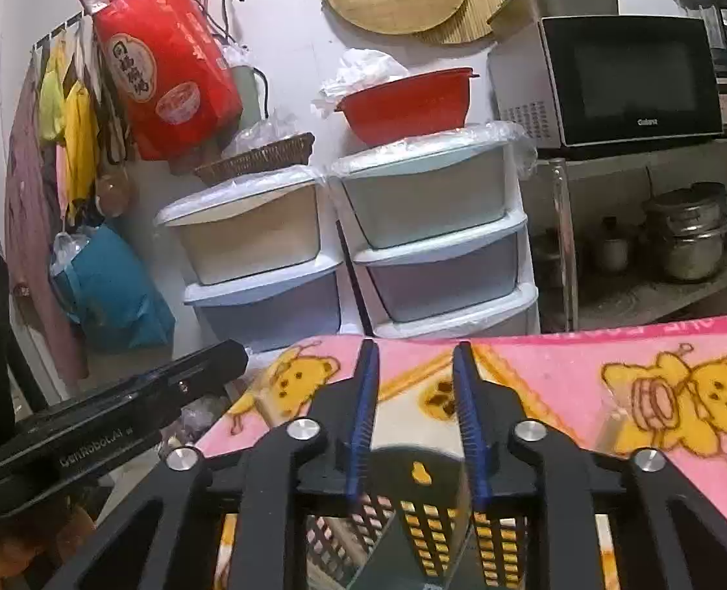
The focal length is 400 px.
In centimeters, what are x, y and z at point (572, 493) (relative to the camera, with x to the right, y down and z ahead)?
(3.8, 3.9, 6.2)

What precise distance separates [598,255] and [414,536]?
0.950 metres

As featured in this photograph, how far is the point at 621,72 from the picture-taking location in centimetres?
54.6

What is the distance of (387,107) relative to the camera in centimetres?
66.2

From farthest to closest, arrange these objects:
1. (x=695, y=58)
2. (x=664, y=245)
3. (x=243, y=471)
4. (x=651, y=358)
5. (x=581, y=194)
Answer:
(x=581, y=194) > (x=664, y=245) > (x=695, y=58) > (x=651, y=358) > (x=243, y=471)

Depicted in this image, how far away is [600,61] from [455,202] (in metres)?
0.402

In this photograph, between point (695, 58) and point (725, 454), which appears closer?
point (725, 454)

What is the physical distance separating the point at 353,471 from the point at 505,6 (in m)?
0.952

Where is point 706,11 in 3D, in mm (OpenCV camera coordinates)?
(868, -723, 528)

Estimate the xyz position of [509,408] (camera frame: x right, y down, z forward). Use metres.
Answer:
(0.036, 0.029, 0.092)

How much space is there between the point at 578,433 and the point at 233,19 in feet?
3.815

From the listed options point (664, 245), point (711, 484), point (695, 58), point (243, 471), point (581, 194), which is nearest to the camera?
point (243, 471)

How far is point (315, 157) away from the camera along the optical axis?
3.128 feet

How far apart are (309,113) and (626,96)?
0.659 metres

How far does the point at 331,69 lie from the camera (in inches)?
35.55

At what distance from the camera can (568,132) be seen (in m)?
0.619

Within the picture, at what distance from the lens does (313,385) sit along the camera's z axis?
0.589 metres

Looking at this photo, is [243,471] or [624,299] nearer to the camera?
[243,471]

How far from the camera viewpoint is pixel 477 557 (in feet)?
0.619

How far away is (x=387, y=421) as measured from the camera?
46.5 cm

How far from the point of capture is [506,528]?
0.584ft

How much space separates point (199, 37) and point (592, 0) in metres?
0.856

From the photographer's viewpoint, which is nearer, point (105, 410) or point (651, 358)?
point (105, 410)
